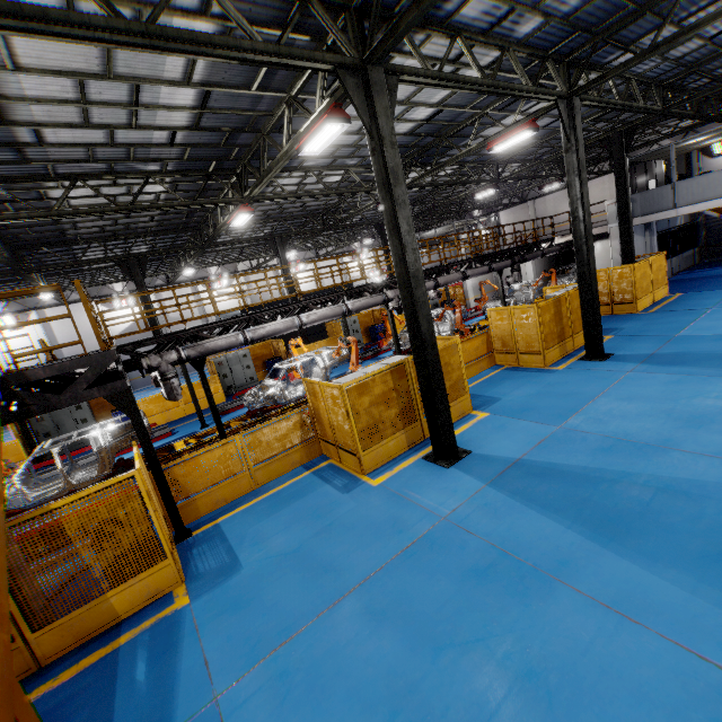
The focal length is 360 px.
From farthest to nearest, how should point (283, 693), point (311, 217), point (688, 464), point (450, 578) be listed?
1. point (311, 217)
2. point (688, 464)
3. point (450, 578)
4. point (283, 693)

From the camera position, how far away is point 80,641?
557 cm

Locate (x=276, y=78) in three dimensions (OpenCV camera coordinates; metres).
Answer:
(-1.92, -6.46, 8.25)

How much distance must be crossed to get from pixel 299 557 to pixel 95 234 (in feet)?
57.2

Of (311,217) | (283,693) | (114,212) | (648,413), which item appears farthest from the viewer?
(311,217)

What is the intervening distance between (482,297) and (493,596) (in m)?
23.8

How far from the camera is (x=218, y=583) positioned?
20.1 feet

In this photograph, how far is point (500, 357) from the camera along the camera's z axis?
1398 cm

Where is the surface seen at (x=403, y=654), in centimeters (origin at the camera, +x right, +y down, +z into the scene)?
(50, 347, 426)

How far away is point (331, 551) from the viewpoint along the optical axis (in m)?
6.25

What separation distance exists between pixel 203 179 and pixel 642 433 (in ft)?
49.7

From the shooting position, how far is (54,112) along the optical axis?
7.56m

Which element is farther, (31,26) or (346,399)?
(346,399)

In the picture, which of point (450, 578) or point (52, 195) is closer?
point (450, 578)

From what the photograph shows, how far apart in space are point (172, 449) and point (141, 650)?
29.6ft

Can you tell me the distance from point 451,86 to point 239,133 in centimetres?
599

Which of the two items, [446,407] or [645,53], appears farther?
[645,53]

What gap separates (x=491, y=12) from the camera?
780 centimetres

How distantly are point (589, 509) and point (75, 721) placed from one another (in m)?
7.56

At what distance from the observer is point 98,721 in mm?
4352

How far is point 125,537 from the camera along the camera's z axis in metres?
5.86

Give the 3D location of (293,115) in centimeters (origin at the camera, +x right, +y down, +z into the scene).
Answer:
(-185, -677, 995)

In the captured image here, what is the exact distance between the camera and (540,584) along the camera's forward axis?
471cm
